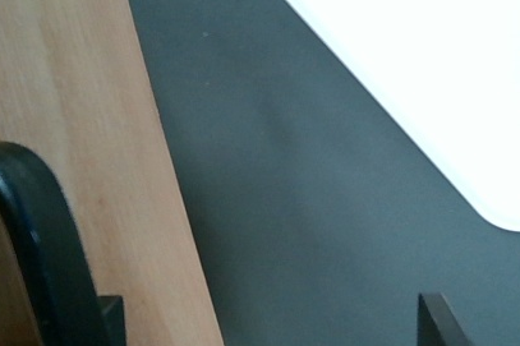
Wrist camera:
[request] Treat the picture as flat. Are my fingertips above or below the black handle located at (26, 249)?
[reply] Below
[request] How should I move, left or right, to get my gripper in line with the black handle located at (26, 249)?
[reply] Left
